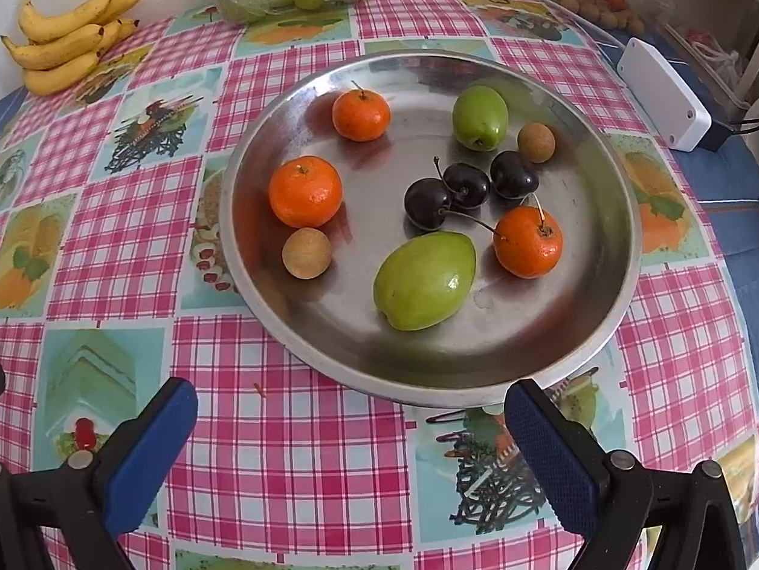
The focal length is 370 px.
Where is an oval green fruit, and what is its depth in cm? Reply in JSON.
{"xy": [423, 282], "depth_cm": 15.5}
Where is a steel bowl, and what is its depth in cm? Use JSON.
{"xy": [537, 329], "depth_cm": 17.1}
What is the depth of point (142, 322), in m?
0.198
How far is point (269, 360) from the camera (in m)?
0.182
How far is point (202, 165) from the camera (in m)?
0.247
